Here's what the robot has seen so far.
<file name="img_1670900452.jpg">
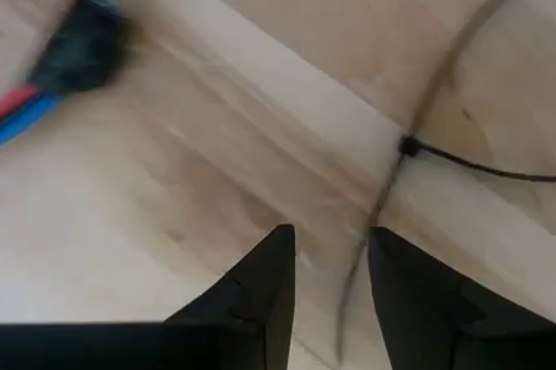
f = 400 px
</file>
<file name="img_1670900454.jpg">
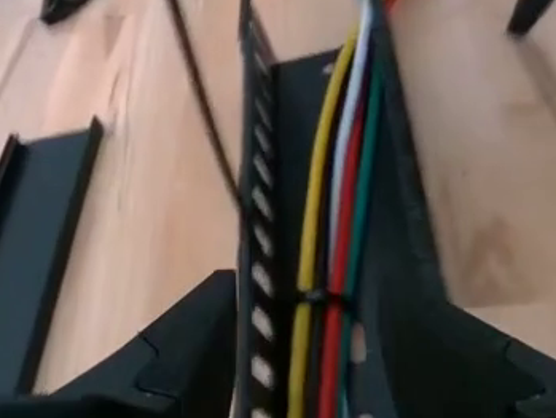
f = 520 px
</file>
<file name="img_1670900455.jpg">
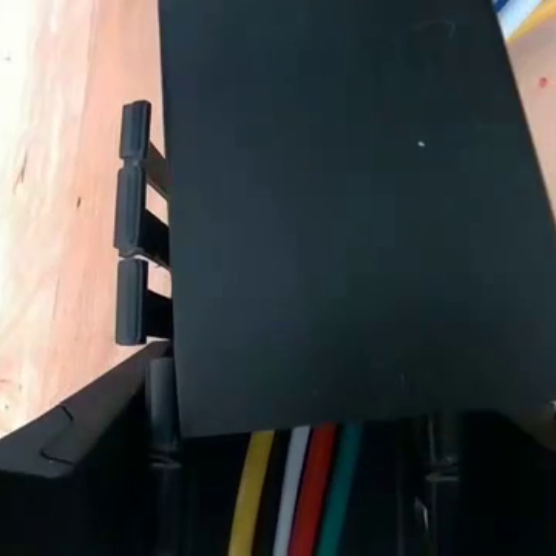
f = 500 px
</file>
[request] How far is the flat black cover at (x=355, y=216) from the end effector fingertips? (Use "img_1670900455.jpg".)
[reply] about 0.047 m
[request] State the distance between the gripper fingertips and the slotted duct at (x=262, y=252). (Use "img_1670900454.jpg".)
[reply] about 0.063 m
